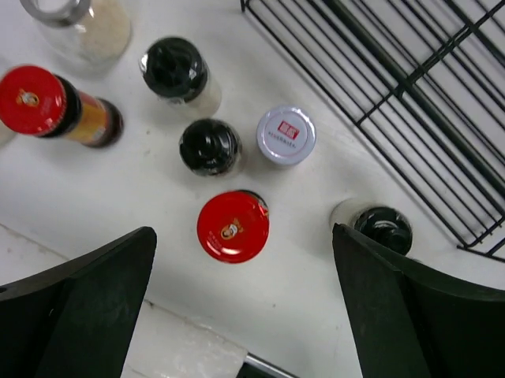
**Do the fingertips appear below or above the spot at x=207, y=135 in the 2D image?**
below

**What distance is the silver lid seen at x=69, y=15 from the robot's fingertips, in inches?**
12.6 in

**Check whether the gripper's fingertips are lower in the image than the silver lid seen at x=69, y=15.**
yes

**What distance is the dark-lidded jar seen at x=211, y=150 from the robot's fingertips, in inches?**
6.4 in

